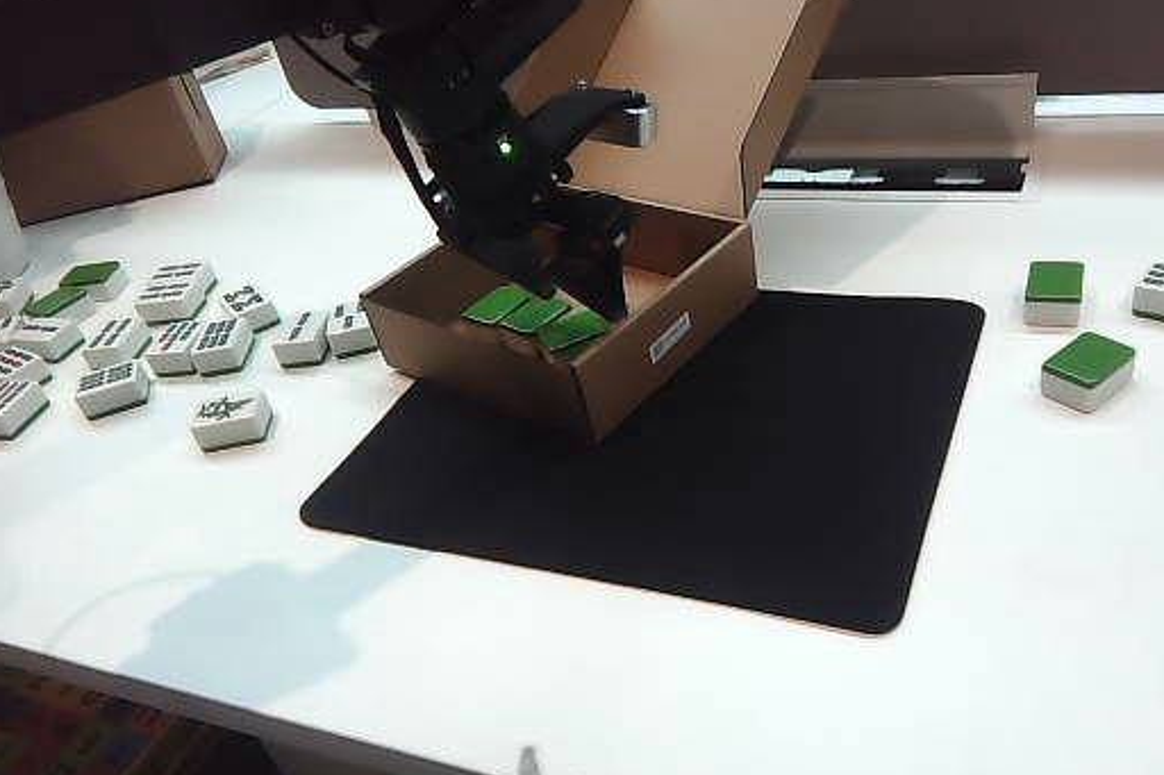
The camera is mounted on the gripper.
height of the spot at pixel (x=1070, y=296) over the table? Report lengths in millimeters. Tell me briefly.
It's 20mm up.
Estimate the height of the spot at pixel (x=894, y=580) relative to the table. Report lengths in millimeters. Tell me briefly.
Its height is 0mm.
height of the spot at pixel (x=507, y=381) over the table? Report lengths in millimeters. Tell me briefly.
It's 33mm up.
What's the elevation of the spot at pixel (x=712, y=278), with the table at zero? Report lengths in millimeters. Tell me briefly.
Its height is 46mm.
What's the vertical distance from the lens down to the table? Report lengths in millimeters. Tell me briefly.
It's 393mm up.
